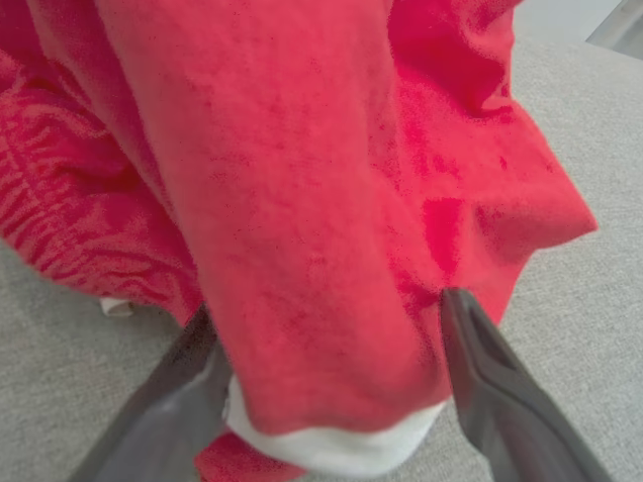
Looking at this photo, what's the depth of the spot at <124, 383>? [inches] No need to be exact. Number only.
5
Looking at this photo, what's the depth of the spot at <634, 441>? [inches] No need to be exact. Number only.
7
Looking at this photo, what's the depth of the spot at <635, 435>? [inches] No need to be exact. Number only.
7
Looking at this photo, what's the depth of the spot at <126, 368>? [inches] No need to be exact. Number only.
6
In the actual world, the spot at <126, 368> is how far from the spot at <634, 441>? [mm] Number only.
186
